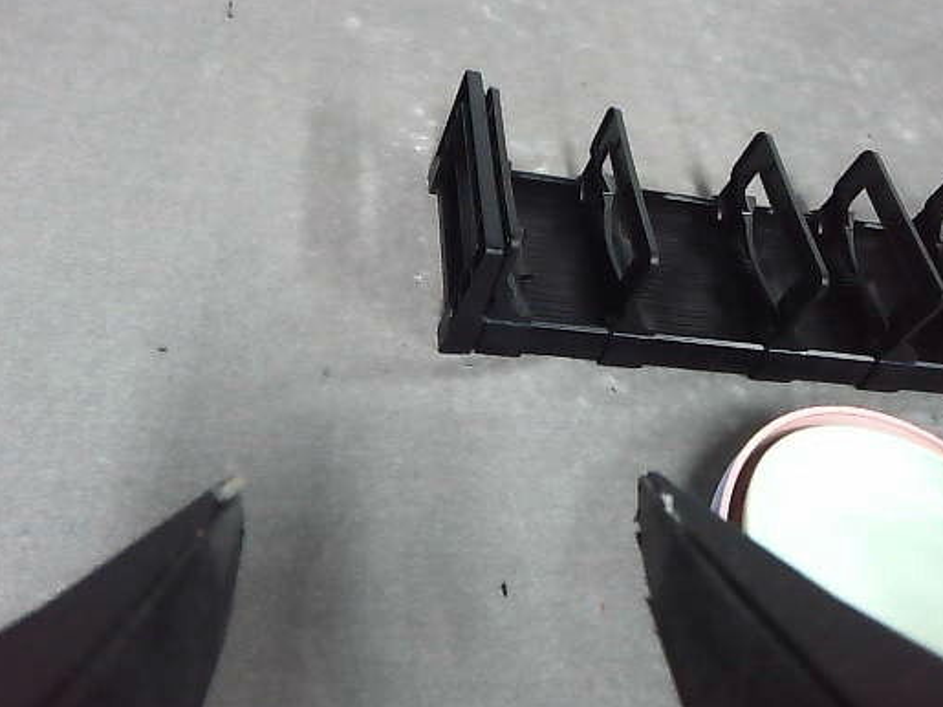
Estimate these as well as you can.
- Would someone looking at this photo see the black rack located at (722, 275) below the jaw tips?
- No
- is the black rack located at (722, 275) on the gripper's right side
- Yes
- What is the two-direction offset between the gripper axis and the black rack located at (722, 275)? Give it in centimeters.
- Right: 15.5 centimeters and down: 7.8 centimeters
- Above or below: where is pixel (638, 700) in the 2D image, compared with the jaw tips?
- Below
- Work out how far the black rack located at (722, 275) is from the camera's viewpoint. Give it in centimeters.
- 46.6 centimeters
